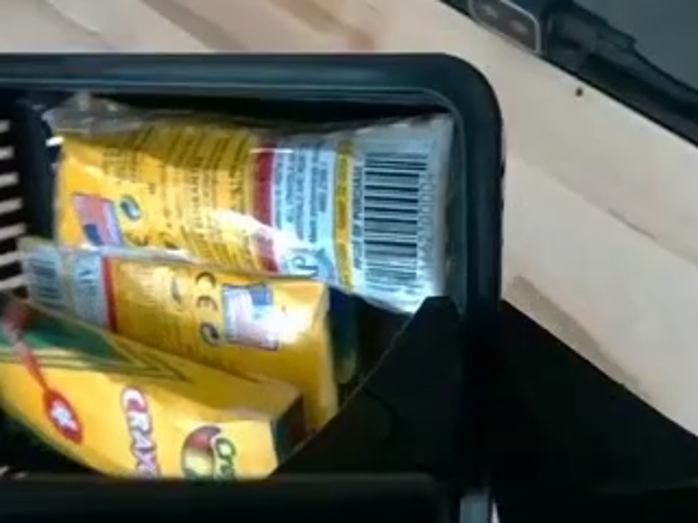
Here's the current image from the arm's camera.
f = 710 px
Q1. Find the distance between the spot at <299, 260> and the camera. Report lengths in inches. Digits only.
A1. 5.2

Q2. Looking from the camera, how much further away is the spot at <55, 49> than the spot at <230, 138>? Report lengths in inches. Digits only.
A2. 13.8

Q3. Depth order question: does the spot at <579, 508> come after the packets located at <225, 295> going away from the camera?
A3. no

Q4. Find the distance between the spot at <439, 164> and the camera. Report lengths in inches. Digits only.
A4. 4.5

